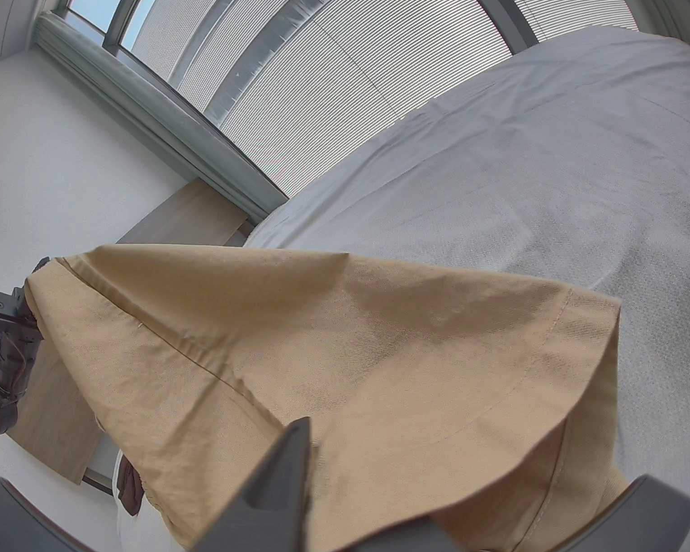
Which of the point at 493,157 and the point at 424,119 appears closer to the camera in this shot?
the point at 493,157

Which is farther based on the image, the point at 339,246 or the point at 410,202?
the point at 339,246

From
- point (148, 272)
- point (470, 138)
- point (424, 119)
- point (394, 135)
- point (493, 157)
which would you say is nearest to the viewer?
point (148, 272)

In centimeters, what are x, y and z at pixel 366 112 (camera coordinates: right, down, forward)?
(11.0, -74.3, 96.1)

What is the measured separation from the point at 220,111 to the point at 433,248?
1389mm

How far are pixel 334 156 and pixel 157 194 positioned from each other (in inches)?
38.26

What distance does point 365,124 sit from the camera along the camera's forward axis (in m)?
1.00

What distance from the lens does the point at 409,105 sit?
0.91 metres

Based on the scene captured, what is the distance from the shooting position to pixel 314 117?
1.00 meters

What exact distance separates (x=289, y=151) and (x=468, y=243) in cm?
119.8

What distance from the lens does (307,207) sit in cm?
72.5

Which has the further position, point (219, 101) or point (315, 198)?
point (219, 101)

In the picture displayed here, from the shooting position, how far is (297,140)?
1.09 meters

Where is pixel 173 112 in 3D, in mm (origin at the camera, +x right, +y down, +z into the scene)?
(-838, -854, 869)

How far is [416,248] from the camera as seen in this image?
8.83 inches

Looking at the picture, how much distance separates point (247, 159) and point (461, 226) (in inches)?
51.49

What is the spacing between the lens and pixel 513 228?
0.16 m

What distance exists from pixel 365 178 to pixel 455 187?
28.5 cm

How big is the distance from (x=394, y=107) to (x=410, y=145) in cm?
66.5

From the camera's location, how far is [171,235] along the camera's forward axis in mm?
928

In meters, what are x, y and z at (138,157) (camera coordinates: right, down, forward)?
(-1.149, -0.711, 0.957)

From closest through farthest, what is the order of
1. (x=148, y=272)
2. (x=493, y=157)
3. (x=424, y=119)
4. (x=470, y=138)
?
(x=148, y=272) < (x=493, y=157) < (x=470, y=138) < (x=424, y=119)

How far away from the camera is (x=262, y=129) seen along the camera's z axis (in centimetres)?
106.8
